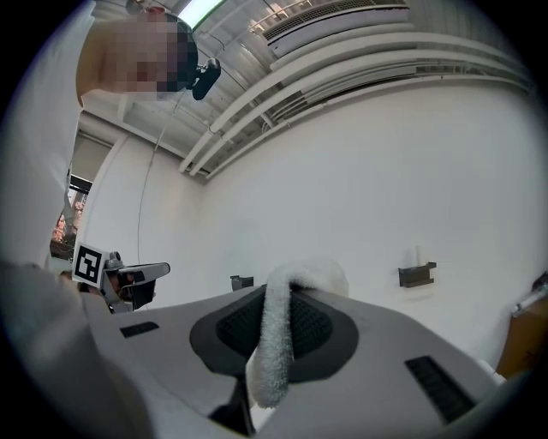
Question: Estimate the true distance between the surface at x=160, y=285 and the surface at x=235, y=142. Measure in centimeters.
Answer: It's about 243.5cm.

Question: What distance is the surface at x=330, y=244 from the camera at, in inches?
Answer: About 31.2in.

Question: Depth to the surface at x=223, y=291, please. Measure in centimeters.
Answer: Roughly 124.5cm.

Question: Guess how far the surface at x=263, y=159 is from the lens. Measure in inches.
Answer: 55.5in or so.

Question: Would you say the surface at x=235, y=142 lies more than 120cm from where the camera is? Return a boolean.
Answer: true

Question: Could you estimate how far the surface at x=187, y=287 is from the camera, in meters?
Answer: 1.554m, roughly.

